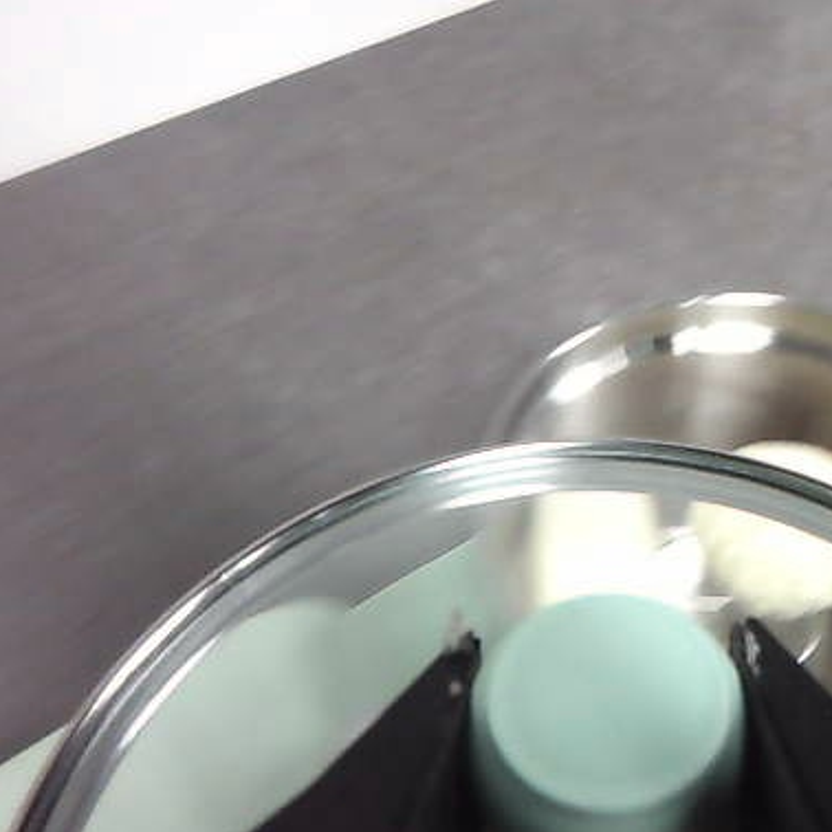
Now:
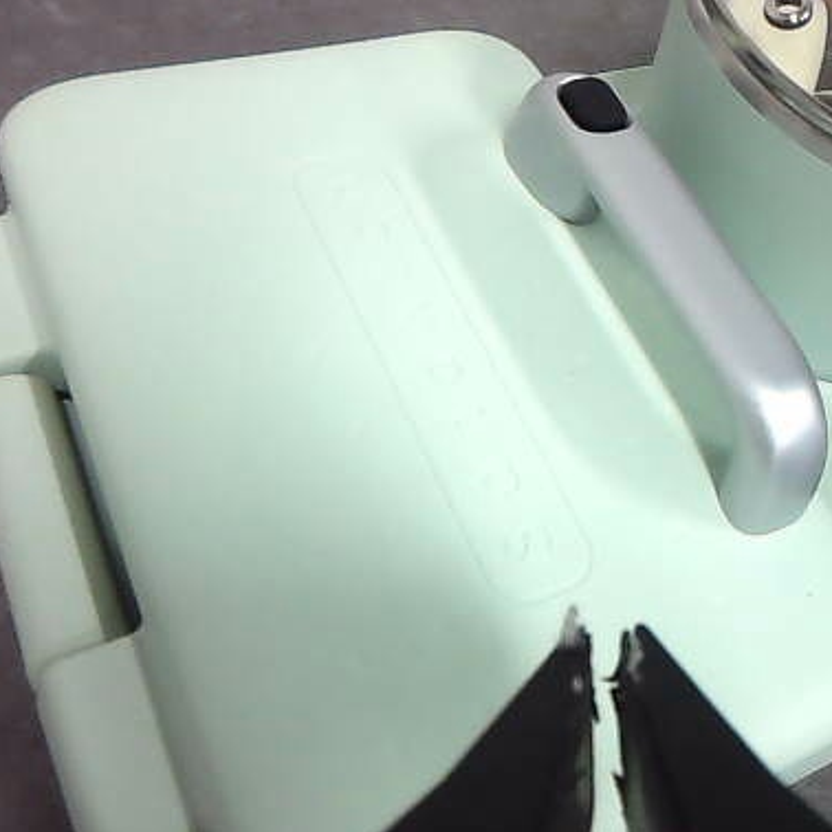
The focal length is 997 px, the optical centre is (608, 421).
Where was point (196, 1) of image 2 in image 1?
[24, 529]
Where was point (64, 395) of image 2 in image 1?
out of view
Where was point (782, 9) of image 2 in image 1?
hidden
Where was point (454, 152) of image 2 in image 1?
hidden
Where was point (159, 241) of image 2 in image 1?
out of view
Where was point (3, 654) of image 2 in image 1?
out of view
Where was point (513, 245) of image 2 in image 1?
out of view
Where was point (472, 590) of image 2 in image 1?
out of view
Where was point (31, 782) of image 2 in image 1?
out of view
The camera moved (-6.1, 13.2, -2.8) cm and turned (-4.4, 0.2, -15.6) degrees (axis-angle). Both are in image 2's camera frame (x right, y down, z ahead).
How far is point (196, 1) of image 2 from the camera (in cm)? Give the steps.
In image 1: (24, 529)
Lens distortion: small
With the camera's turn undone = (24, 529) rotated by (4.4, -0.2, 15.6) degrees = (22, 292)
Disparity in y = 292 - 1 = 291 px
Pixels from centre = 292 - 421 = -129 px
Depth = (focal length * move down - pixels from centre * move ahead) / disparity = (997 * 13.2 - (-129) * (-2.8)) / 291 = (13160.4 - 361.2) / 291 = 12799.2 / 291 = 44.0 cm
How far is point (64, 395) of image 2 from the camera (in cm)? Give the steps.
In image 1: out of view, so can't triangulate
Estimated depth ≈ 25.8 cm
